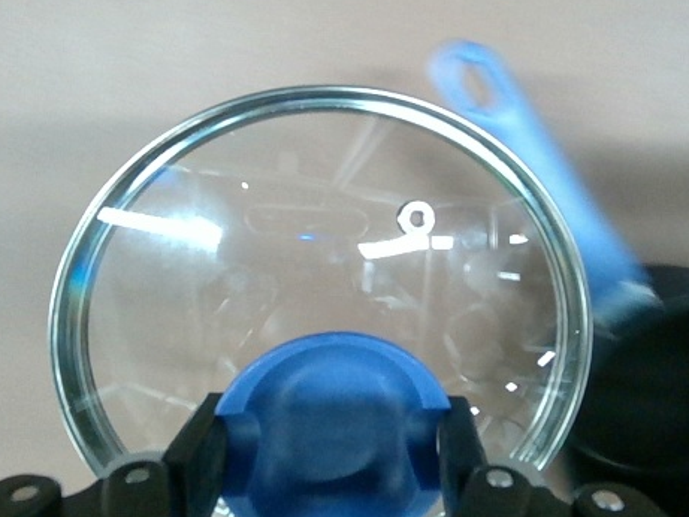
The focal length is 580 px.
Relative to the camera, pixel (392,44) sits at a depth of 364 mm.
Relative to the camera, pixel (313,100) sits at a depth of 173 mm.
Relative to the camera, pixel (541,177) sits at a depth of 274 mm.
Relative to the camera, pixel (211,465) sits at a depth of 139 mm.
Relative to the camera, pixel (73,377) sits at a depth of 194 mm.
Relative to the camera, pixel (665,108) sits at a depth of 348 mm.
